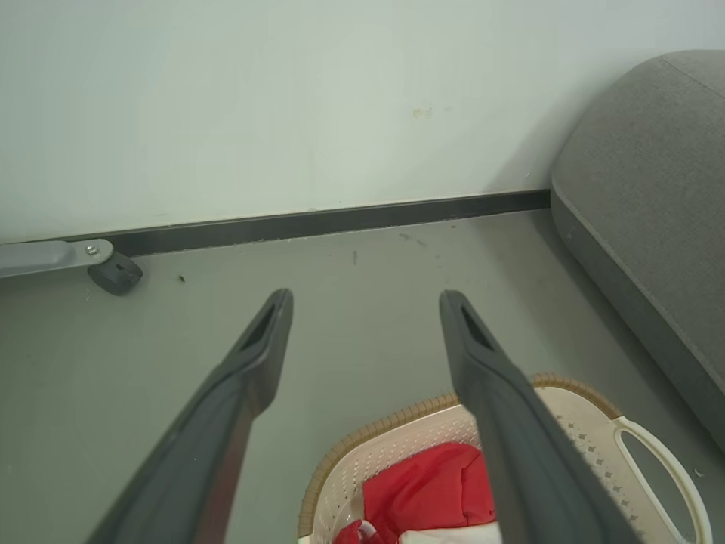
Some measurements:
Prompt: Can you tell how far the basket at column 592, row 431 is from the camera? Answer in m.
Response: Around 0.343 m.

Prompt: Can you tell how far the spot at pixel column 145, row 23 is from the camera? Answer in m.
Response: Around 0.352 m.

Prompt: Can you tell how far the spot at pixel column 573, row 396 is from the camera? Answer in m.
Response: Around 0.346 m.

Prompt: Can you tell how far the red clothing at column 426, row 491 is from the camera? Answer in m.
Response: Around 0.354 m.

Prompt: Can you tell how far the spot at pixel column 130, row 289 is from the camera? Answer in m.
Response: Around 0.509 m.

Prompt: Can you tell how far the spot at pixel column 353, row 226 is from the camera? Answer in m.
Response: Around 0.631 m.

